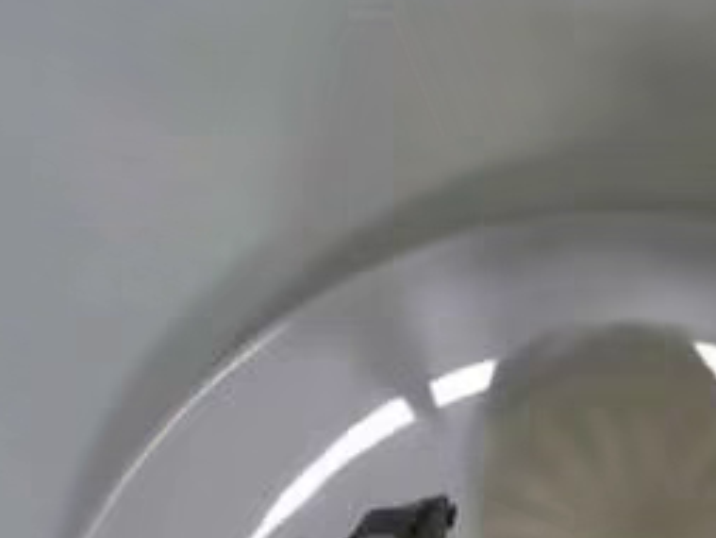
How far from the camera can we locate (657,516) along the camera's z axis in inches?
9.53

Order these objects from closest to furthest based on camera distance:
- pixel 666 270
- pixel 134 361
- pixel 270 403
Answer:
pixel 666 270 < pixel 270 403 < pixel 134 361

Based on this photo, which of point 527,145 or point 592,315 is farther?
point 527,145

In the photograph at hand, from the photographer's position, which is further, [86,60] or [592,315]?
[86,60]

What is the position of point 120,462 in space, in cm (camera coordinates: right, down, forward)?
(-6.3, 5.4, 27.6)

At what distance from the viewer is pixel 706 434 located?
0.237 metres

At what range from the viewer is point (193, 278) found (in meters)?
0.274

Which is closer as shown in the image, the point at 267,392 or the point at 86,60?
the point at 267,392

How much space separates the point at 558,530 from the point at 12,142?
184 mm

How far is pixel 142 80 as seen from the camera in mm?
278

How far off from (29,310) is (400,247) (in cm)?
10.2

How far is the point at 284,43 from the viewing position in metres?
0.271

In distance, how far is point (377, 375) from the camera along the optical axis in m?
0.249

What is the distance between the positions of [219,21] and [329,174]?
0.170 feet

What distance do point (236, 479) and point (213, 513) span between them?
11 mm

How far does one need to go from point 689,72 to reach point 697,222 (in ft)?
0.170

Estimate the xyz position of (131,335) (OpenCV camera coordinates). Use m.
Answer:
(-0.060, 0.019, 0.276)

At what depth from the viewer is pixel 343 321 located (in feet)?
0.806

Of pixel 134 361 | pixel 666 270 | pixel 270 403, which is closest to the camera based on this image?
pixel 666 270

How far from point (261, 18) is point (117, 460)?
0.128 m

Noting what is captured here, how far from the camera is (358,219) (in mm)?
267

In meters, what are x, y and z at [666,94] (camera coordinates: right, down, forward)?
(0.086, -0.050, 0.252)

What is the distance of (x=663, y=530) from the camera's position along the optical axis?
0.242m
